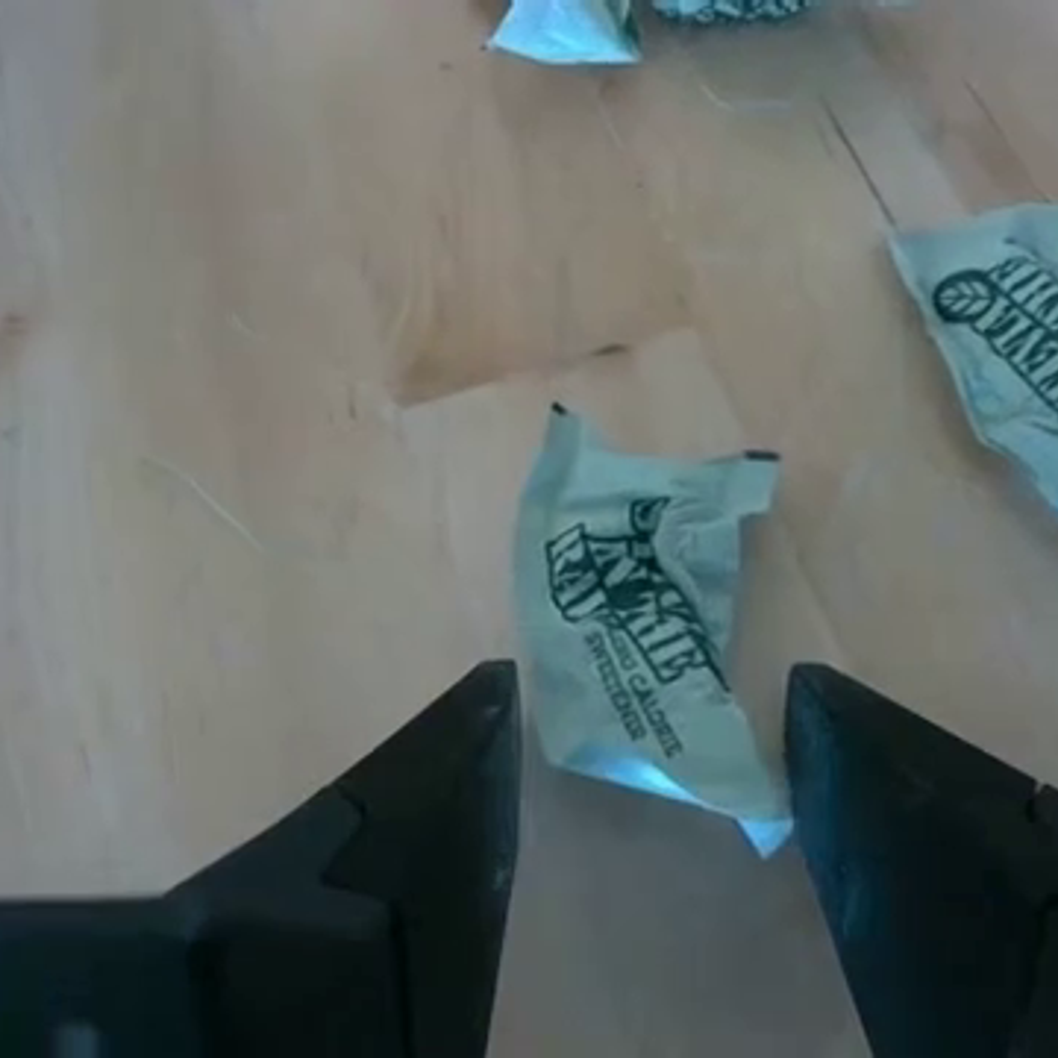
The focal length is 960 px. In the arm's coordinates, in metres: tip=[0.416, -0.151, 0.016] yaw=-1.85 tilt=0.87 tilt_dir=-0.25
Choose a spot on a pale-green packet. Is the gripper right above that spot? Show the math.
Pale-green packet: at (645, 612)
Where the gripper would land: (657, 703)
Offset right in the picture ≈ -0.002 m
Offset up in the picture ≈ 0.009 m
Picture right, in the arm's axes = (cos(yaw), sin(yaw)) = (cos(-1.85), sin(-1.85)) = (-0.276, -0.961)
Picture up, in the arm's axes = (-sin(yaw), cos(yaw)) = (0.961, -0.276)
Move = offset right * picture right + offset up * picture up = -0.002 * (-0.276, -0.961) + 0.009 * (0.961, -0.276) = (0.009, -0.001) m
Goal = tip + move = (0.416, -0.151) + (0.009, -0.001) = (0.425, -0.152) m
Distance to move = sqrt(0.009^2 + (-0.001)^2) = 0.009 m
Lined up (within 0.02 m)? 0.009 < 0.02, so yes
